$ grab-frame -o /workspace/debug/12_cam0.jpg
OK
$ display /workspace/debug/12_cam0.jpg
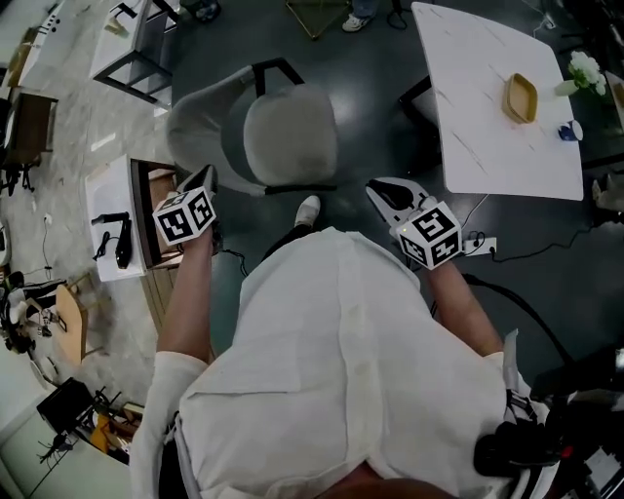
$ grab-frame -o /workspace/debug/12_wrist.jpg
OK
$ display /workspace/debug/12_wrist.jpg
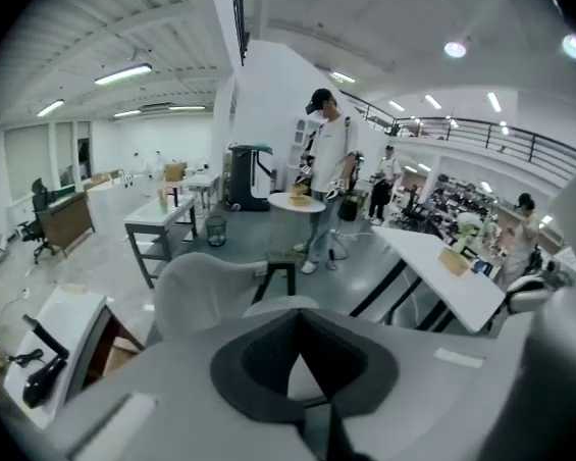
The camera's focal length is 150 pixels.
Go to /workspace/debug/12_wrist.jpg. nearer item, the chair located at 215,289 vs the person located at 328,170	The chair
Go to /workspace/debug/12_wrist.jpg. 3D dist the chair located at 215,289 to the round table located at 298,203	3.0 feet
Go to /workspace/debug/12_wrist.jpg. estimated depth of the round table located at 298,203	4.0 feet
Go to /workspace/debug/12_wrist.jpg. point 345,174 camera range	3.9 feet
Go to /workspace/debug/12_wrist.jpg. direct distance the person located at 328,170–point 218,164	7.0 feet
